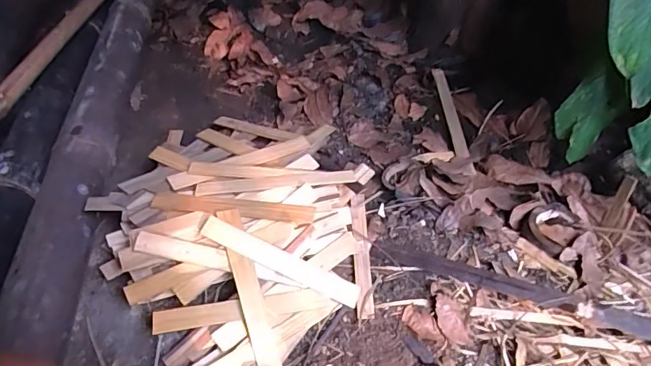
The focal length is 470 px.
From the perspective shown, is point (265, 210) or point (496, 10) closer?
point (265, 210)

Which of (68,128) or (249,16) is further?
(249,16)

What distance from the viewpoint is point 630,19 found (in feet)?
1.705

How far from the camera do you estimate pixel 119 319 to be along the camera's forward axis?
653mm

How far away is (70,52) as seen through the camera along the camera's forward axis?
97.9 cm

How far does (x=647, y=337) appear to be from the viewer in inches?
22.69

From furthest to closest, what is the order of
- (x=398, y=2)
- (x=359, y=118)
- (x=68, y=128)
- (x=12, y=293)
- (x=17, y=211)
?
(x=398, y=2) → (x=359, y=118) → (x=68, y=128) → (x=17, y=211) → (x=12, y=293)

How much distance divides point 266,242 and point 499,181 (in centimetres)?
39.5

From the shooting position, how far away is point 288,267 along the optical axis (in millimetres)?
643

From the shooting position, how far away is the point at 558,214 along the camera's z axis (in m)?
0.727

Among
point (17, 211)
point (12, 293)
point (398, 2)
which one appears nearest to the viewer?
point (12, 293)

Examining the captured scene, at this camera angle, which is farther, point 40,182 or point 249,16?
point 249,16

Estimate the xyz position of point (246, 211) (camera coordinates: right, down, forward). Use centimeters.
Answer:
(-10.7, 3.9, 64.6)

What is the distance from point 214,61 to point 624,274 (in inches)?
37.14

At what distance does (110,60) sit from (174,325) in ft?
2.002

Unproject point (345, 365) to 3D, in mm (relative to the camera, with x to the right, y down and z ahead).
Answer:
(25, 229, 591)

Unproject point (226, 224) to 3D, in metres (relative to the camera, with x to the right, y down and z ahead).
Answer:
(-0.133, 0.056, 0.634)

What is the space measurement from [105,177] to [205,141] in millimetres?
171

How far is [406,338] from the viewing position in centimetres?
60.1

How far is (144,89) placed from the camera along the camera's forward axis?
983mm

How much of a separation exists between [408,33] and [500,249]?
568mm

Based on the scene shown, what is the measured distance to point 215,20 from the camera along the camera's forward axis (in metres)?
1.259

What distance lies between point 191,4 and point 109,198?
35.28 inches
